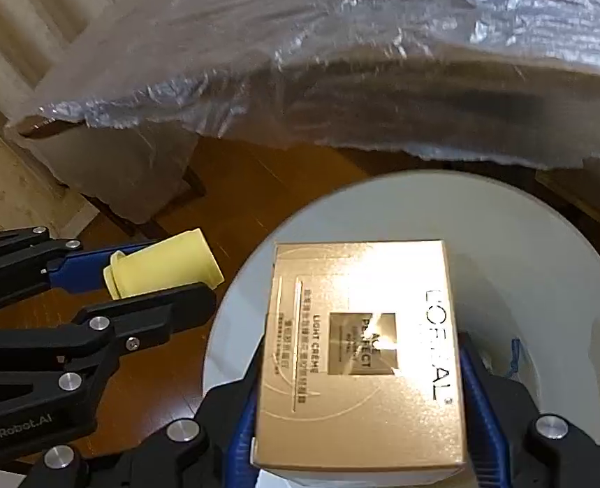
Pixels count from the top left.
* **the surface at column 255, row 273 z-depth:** 323 millimeters.
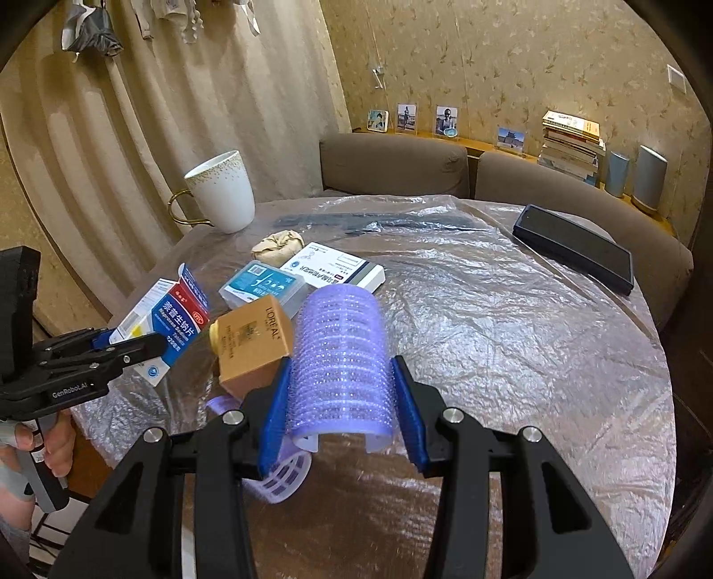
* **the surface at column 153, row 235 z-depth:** 1115 millimeters.
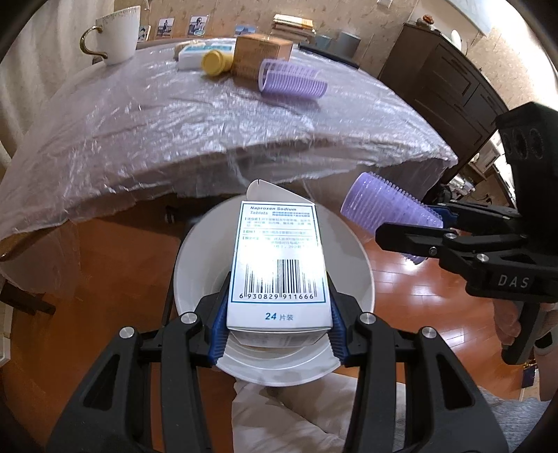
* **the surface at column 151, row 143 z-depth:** 132 millimeters.
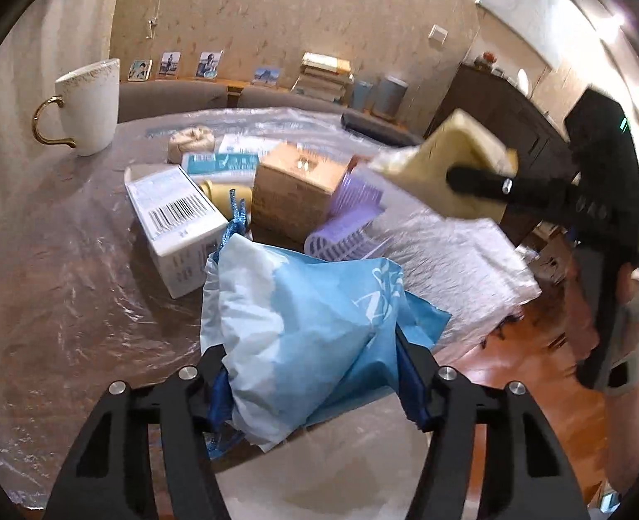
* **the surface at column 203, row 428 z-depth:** 59 millimeters.
